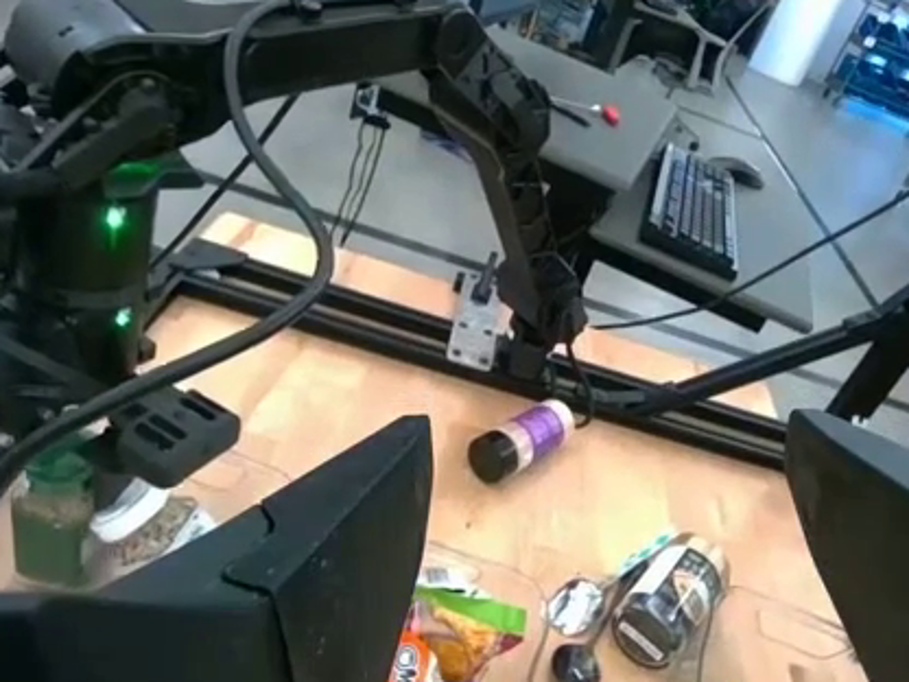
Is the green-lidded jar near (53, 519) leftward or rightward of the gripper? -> left
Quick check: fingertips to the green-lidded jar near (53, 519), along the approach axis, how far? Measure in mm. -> 239
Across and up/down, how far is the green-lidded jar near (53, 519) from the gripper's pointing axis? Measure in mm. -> 289 left / 194 down
